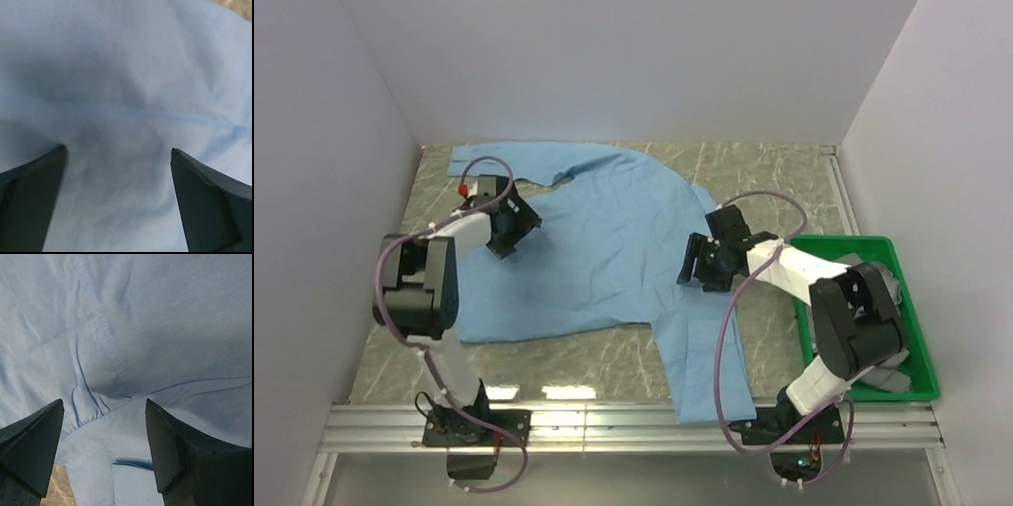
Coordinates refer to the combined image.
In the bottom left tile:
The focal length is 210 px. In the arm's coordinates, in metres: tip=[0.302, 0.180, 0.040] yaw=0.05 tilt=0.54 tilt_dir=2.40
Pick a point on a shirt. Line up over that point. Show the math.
Shirt: pixel (149, 322)
Where the gripper would land: (116, 387)
Gap right in the image ~ 0.023 m
Gap up in the image ~ 0.055 m
Image right, in the arm's axes = (cos(yaw), sin(yaw)) = (cos(0.05), sin(0.05)) = (0.999, 0.050)
Image up, in the arm's axes = (-sin(yaw), cos(yaw)) = (-0.050, 0.999)
Move = gap right * image right + gap up * image up = 0.023 * (0.999, 0.050) + 0.055 * (-0.050, 0.999) = (0.020, 0.056) m
Goal = tip + move = (0.302, 0.180) + (0.020, 0.056) = (0.322, 0.236) m
Distance to move = sqrt(0.020**2 + 0.056**2) = 0.059 m
Lined up before the move (within 0.02 m)? 0.059 >= 0.02, so no
